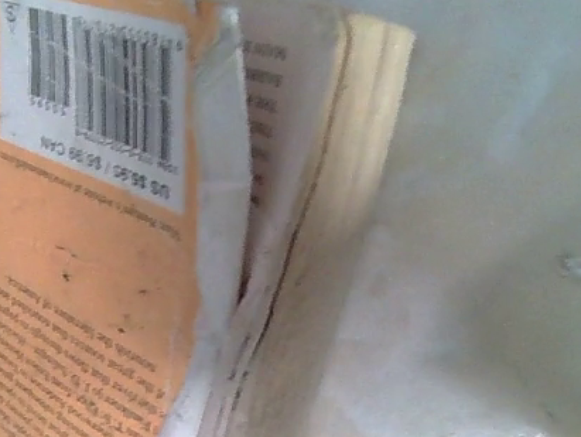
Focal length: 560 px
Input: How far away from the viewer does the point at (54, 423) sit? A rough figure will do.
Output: 13 cm
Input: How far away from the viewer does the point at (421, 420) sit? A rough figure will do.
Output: 11 cm
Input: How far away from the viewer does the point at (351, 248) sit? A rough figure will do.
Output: 11 cm
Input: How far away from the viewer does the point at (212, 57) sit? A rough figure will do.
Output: 9 cm
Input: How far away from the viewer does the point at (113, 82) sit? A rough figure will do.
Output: 10 cm
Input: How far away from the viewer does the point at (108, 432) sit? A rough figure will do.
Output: 12 cm
